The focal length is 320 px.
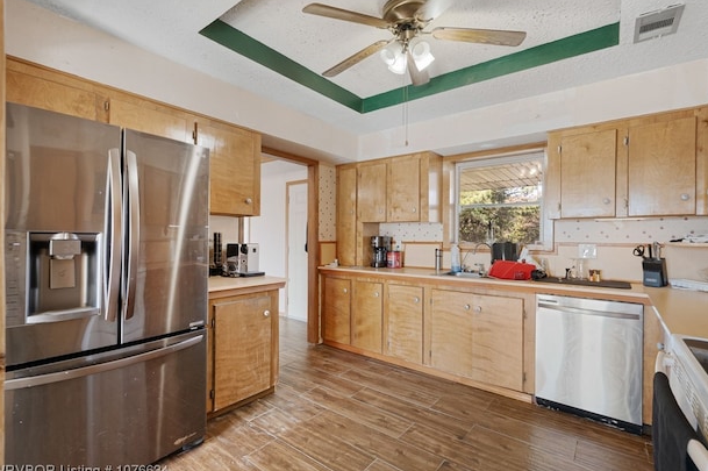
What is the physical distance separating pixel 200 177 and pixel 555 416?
9.82 ft

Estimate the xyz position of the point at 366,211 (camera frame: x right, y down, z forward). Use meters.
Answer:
(0.16, -0.30, 3.92)

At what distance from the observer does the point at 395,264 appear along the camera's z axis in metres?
3.85

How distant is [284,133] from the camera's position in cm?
310

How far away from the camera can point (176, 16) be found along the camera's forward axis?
1.85 m

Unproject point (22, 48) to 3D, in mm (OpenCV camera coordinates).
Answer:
(-1750, -991, 1755)

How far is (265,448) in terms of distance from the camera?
201 cm

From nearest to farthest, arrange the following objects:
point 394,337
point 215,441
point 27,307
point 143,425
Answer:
point 27,307
point 143,425
point 215,441
point 394,337

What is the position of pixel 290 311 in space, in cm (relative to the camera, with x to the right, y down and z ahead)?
(-102, 121, 520)

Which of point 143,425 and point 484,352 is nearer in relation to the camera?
point 143,425

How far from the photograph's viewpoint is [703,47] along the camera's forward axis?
79.9 inches

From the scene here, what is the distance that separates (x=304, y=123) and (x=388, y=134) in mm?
1023

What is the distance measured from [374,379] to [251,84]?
2.79 m

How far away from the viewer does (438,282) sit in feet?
9.92

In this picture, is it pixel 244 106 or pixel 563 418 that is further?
pixel 244 106

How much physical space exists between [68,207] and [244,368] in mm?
1549

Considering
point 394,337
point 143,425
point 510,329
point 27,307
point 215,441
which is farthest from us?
point 394,337

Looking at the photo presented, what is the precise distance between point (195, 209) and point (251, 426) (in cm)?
152

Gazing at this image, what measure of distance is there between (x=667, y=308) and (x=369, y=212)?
9.02 feet

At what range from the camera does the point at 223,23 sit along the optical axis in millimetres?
2111

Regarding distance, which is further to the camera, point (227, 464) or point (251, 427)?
point (251, 427)

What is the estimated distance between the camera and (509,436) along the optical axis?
211 cm

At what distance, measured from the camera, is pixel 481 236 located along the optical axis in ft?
11.5
